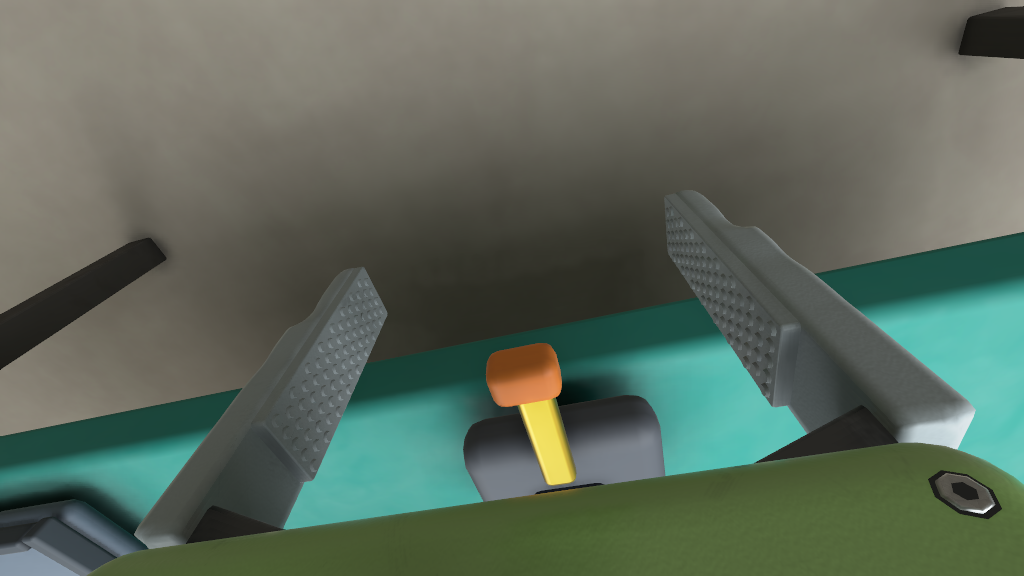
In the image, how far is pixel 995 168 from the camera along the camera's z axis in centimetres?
84.6

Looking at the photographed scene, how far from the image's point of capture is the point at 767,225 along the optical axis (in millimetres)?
917

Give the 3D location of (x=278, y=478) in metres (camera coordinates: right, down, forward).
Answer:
(-0.053, 0.043, 0.094)

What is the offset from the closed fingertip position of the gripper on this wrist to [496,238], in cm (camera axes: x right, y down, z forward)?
(-3.6, -10.3, 79.4)

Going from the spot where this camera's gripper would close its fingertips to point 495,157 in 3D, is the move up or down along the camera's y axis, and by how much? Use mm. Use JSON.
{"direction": "up", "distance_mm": 257}

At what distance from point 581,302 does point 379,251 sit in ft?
1.647

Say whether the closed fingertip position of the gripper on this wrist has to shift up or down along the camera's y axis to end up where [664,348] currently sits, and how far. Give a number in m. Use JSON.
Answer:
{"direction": "down", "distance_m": 0.036}

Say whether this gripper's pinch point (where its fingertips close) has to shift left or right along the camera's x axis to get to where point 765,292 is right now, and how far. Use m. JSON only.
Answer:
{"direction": "right", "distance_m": 0.050}

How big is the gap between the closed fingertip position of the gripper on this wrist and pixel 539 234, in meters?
0.798

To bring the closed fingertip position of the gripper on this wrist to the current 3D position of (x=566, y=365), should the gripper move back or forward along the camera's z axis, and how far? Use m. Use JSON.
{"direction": "forward", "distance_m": 0.041}

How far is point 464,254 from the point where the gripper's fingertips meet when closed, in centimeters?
82.7

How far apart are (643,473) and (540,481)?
0.040 m

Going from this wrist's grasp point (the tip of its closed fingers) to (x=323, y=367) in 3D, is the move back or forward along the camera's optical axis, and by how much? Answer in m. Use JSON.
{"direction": "back", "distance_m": 0.033}

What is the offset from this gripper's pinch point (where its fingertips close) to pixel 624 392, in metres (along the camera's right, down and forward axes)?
(0.051, 0.058, 0.043)

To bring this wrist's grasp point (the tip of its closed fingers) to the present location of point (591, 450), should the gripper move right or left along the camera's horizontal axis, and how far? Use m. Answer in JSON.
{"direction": "right", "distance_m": 0.029}

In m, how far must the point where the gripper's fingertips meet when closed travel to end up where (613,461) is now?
0.085

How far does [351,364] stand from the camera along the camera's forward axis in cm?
12.7

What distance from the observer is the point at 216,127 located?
2.679 ft

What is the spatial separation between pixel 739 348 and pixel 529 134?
79.0 centimetres

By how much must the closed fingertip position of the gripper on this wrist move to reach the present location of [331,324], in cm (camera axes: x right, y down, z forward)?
(-5.3, 2.1, -2.6)
